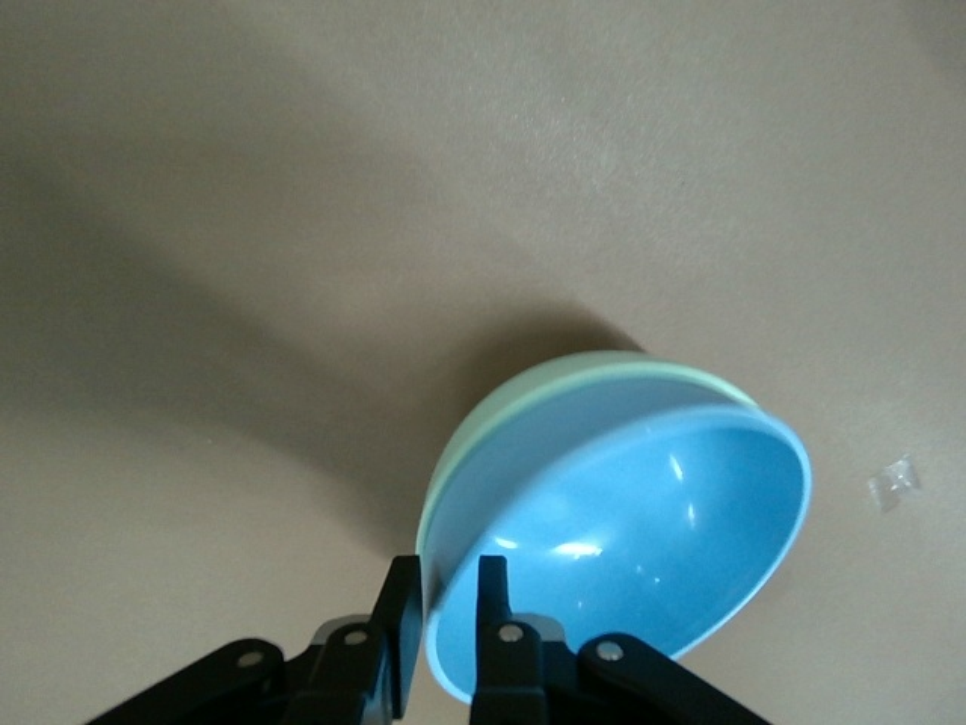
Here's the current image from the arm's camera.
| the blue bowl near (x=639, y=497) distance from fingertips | 105 mm. |
